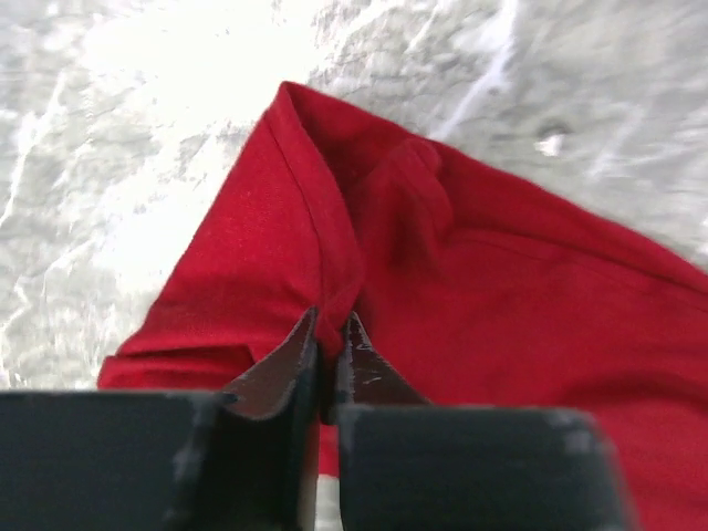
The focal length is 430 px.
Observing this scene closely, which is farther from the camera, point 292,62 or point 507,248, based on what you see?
point 507,248

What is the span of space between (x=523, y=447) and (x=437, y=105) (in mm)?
176

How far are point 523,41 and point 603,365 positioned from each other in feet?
0.515

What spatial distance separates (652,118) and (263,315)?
192mm

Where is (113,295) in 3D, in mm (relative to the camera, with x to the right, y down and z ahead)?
(-118, 14, 212)

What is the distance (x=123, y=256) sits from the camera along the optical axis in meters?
0.205

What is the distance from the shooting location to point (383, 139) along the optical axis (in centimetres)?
18.4

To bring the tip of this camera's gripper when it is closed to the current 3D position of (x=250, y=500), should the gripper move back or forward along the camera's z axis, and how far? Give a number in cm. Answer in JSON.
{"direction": "back", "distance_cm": 10.0}

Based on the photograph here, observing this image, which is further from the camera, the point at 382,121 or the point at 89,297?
the point at 89,297

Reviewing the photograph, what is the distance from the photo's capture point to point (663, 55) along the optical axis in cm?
18.1

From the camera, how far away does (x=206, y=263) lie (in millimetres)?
187

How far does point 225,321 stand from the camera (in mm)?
184

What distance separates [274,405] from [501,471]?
0.047 meters

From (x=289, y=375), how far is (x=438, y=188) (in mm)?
123

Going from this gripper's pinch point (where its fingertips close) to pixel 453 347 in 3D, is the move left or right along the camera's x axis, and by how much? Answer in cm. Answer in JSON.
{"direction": "right", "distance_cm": 5.5}

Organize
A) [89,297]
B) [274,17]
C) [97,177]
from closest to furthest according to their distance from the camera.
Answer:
[274,17], [97,177], [89,297]

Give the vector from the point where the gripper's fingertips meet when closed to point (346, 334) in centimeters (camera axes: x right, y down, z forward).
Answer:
(0.4, 0.0, -3.2)

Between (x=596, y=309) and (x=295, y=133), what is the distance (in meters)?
0.163

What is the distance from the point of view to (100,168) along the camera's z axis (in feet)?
0.620

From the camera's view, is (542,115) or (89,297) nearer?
(542,115)

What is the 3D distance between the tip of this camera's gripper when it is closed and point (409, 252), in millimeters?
60

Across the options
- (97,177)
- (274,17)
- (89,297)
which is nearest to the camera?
(274,17)

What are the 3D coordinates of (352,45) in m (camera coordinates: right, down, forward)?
(0.000, -0.090, 0.175)

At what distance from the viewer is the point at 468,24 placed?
0.570 feet

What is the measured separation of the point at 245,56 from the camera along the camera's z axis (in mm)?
175

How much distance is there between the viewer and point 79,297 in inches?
8.33

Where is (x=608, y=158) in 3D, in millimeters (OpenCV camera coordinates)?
(118, -50, 197)
